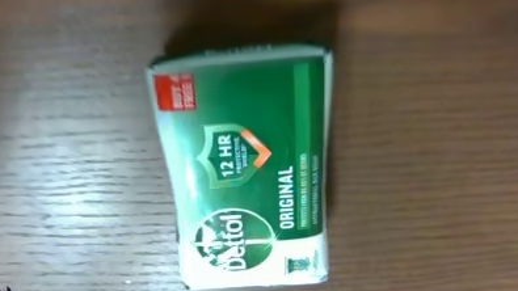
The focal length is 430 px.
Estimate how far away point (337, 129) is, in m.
0.160
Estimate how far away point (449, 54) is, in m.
0.146
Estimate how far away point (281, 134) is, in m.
0.130
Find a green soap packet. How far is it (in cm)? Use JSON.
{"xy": [241, 100], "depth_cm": 12.6}
